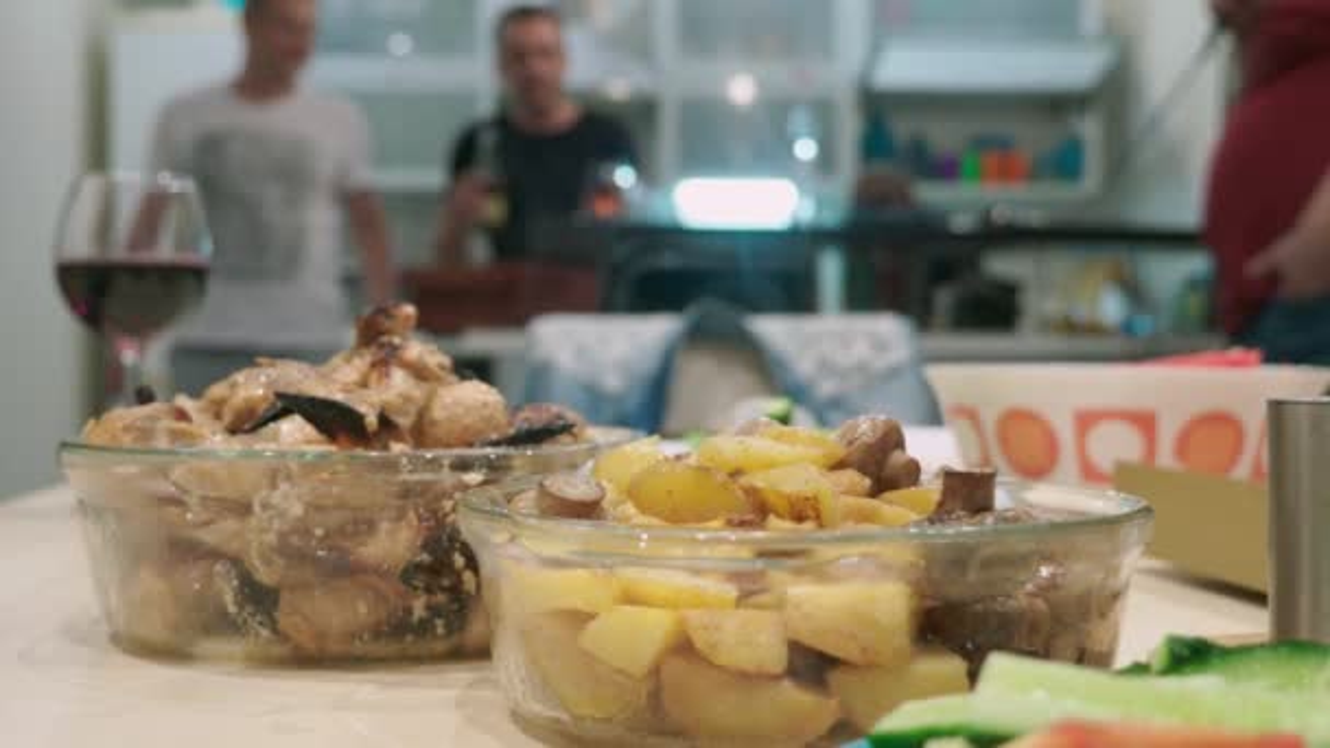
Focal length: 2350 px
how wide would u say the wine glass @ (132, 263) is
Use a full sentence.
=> To grasp the wine glass @ (132, 263), the gripper must open about 0.085 metres.
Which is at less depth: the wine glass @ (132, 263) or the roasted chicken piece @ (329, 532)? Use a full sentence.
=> Checking the wine glass @ (132, 263) against the roasted chicken piece @ (329, 532), the one with less depth is the roasted chicken piece.
